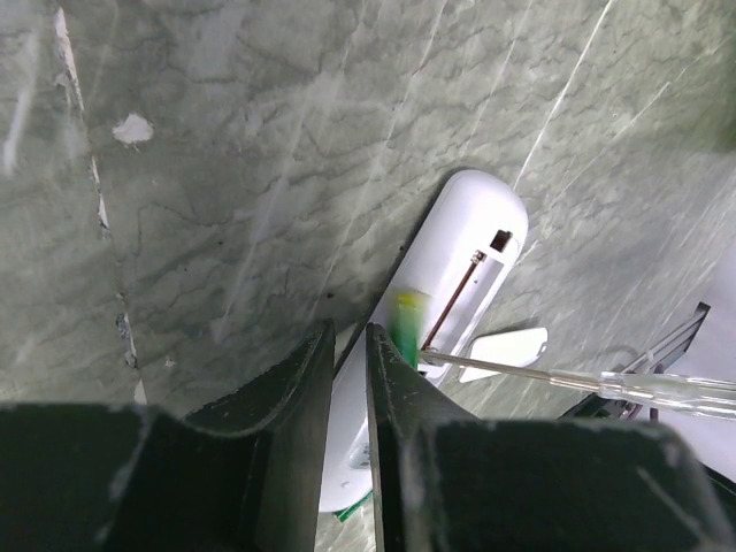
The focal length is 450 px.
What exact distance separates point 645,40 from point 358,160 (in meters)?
0.153

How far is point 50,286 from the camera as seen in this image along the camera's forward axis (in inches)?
3.69

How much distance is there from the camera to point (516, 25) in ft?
0.461

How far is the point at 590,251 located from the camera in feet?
0.846

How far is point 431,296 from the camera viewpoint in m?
0.152

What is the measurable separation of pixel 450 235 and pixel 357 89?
55 mm

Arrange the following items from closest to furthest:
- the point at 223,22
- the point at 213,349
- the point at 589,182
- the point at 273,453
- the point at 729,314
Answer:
the point at 273,453 < the point at 223,22 < the point at 213,349 < the point at 589,182 < the point at 729,314

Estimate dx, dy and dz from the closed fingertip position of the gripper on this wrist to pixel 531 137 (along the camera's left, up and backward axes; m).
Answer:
(-0.070, 0.072, -0.023)

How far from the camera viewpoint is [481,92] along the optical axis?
14.5cm

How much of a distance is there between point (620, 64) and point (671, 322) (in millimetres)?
395

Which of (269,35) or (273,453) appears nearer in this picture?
(273,453)

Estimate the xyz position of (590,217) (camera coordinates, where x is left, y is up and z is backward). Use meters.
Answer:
(-0.119, 0.032, -0.238)

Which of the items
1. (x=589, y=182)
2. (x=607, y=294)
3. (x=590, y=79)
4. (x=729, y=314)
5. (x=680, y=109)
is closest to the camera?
(x=590, y=79)

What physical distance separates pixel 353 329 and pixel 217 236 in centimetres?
6.5

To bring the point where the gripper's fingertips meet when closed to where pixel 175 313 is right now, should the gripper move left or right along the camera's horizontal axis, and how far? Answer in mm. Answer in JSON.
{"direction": "left", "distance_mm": 43}

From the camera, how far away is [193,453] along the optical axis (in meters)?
0.041

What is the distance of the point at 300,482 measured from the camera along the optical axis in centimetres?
8.2

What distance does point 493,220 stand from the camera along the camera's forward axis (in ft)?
0.488

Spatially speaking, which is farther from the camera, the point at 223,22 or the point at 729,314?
the point at 729,314

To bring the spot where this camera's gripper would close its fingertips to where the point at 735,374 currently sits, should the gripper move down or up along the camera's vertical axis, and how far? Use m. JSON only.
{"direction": "down", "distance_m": 0.103}

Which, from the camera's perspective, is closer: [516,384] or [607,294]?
[516,384]

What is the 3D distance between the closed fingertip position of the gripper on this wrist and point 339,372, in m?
0.021

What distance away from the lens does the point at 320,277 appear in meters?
0.140

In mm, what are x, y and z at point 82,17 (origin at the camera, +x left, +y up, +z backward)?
(49, 45, -77)

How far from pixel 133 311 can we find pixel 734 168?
1.459 ft

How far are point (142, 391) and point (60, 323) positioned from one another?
30 mm

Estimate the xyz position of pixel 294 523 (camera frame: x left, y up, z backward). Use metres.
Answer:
(0.012, -0.042, -0.076)
